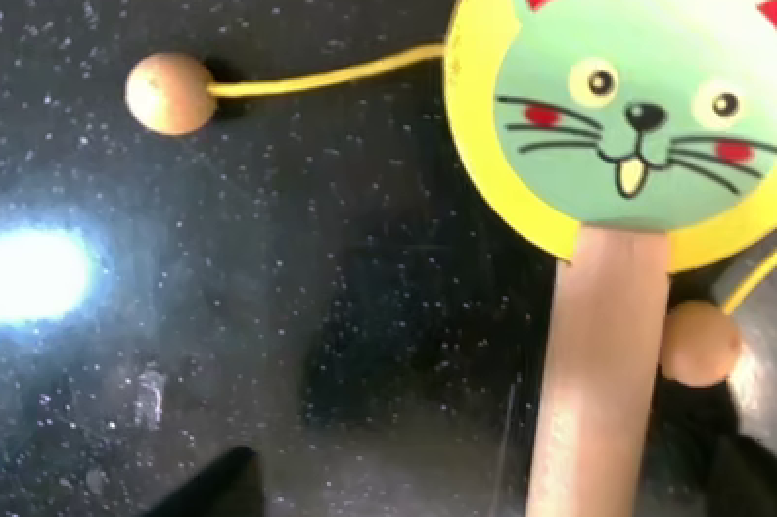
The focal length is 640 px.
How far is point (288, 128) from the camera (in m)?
0.10
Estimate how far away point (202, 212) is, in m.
0.10
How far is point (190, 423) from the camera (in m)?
0.11
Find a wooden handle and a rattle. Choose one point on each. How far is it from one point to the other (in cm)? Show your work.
Wooden handle: at (611, 288), depth ≈ 8.5 cm
Rattle: at (650, 51), depth ≈ 7.8 cm
Difference in the image plane ≈ 2.9 cm
Depth difference = 8.5 - 7.8 = 0.7 cm
Total distance = √(difference in the image plane² + depth difference²) = √(2.9² + 0.7²) = 3.0 cm
